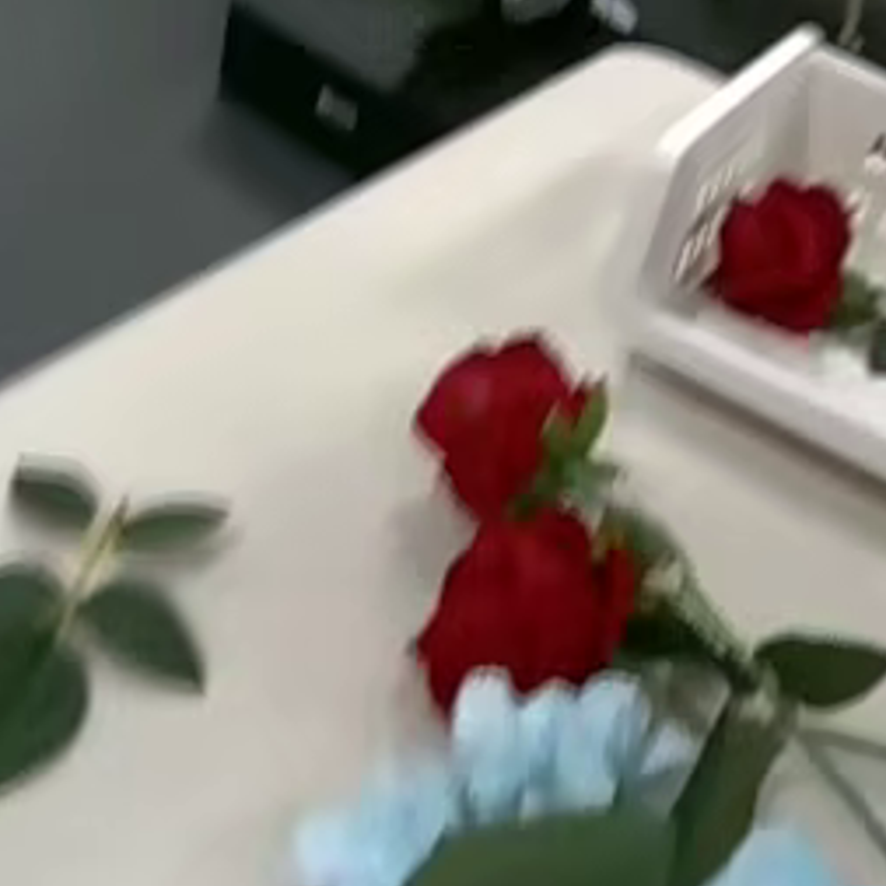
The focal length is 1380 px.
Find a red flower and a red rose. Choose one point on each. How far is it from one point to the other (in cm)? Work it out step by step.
Red flower: pixel (789, 250), depth ≈ 75.1 cm
Red rose: pixel (537, 600), depth ≈ 48.9 cm
Difference in the image plane ≈ 19.8 cm
Depth difference = 75.1 - 48.9 = 26.2 cm
Distance = sqrt(difference in the image plane^2 + depth difference^2) = sqrt(19.8^2 + 26.2^2) = 32.8 cm
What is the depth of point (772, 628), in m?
0.604
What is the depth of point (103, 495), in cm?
56.5
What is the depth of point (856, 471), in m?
0.717
